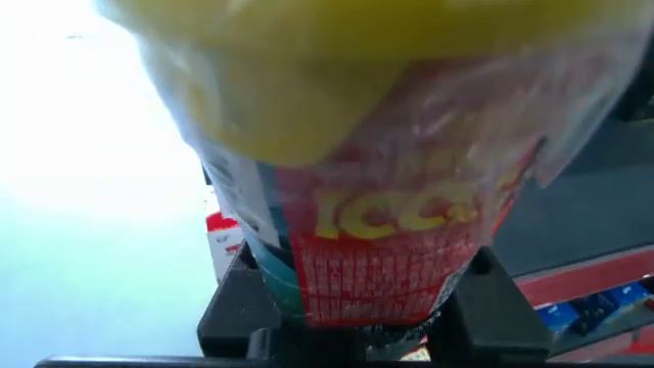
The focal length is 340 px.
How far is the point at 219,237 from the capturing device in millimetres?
228
